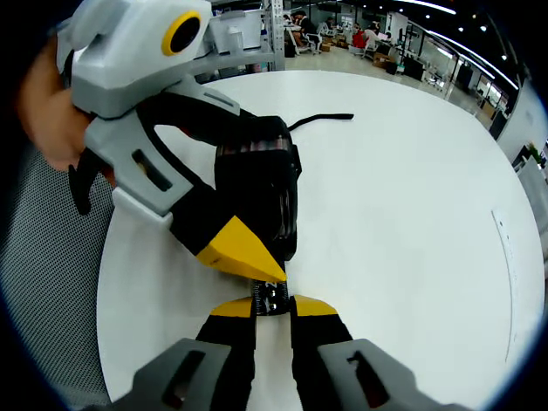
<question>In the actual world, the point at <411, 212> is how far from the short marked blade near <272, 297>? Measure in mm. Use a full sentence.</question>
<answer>Between the point at <411, 212> and the short marked blade near <272, 297>, the distance is 154mm.</answer>
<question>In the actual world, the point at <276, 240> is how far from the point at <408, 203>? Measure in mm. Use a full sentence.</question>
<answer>Between the point at <276, 240> and the point at <408, 203>, the distance is 148mm.</answer>
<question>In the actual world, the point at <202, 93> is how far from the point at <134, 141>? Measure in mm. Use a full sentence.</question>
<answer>Between the point at <202, 93> and the point at <134, 141>, the distance is 76mm.</answer>
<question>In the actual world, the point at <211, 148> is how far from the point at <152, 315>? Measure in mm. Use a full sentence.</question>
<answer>Between the point at <211, 148> and the point at <152, 315>, the distance is 194mm.</answer>
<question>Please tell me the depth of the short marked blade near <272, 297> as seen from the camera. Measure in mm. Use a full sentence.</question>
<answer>The camera sees the short marked blade near <272, 297> at a depth of 107mm.</answer>
